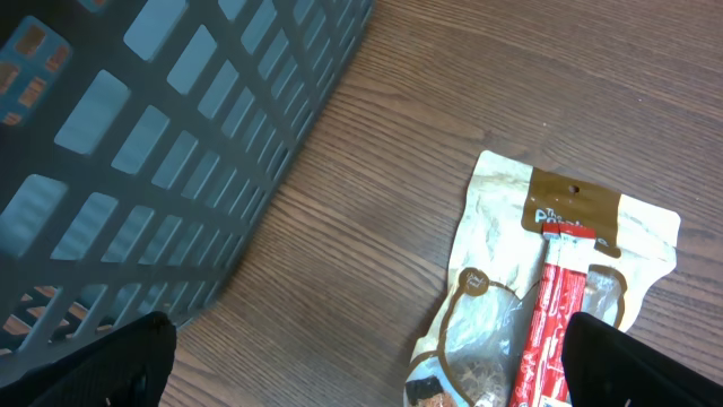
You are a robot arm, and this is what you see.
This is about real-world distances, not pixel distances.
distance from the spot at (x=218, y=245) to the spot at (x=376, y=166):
14.7 centimeters
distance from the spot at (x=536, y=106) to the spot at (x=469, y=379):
22.8 centimeters
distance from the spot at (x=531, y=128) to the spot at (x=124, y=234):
30.2 centimeters
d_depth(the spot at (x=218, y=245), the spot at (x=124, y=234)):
8.8 centimeters
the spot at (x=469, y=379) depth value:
25.1 centimeters
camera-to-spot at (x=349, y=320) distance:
29.3 centimeters
